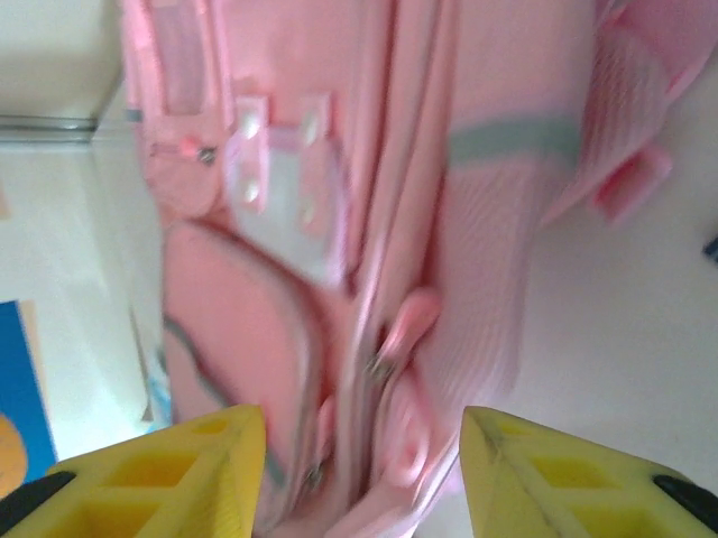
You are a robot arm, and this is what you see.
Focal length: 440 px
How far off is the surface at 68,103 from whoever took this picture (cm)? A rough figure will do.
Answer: roughly 59 centimeters
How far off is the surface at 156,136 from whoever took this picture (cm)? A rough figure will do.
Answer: roughly 32 centimeters
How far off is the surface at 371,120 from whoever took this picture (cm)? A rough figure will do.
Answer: roughly 16 centimeters
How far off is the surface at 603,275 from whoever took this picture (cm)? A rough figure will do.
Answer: roughly 17 centimeters
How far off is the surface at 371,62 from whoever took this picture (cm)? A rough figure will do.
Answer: roughly 15 centimeters
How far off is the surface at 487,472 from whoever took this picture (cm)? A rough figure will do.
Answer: roughly 8 centimeters
